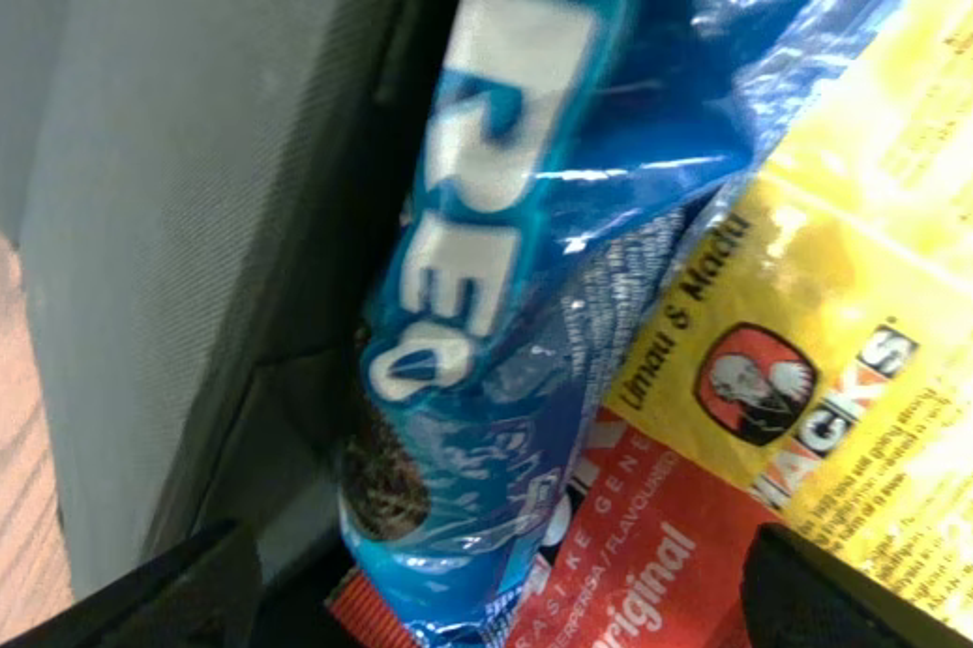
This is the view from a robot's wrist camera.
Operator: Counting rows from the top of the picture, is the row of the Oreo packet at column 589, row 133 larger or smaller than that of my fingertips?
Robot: smaller
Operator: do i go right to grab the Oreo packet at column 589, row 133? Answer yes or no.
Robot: yes
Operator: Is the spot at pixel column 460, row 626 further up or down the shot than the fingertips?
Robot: down
